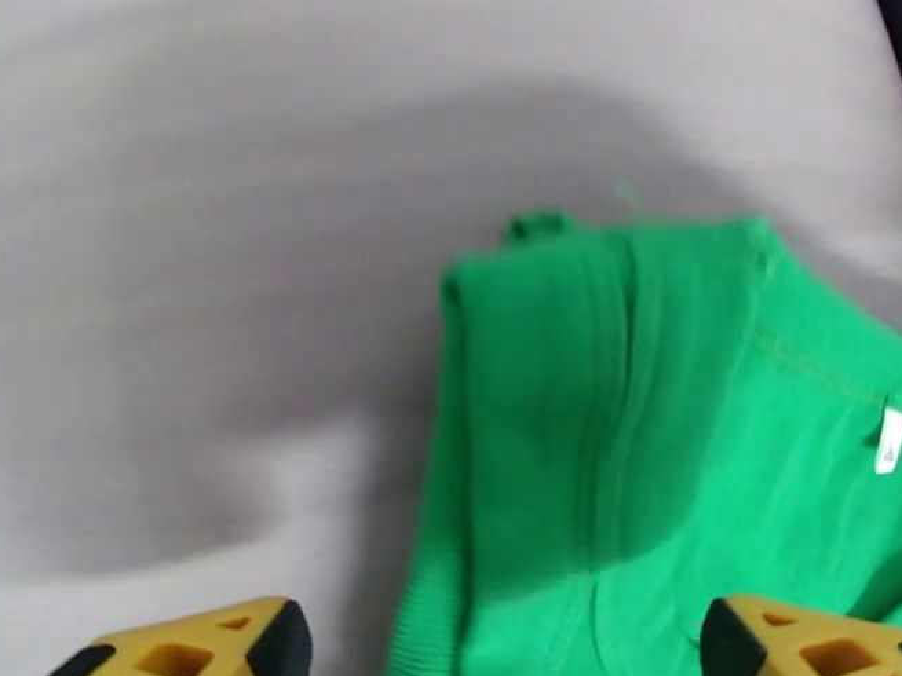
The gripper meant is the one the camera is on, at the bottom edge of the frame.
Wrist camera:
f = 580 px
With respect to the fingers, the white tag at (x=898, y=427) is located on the right.
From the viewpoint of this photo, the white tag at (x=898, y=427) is 164 millimetres away.
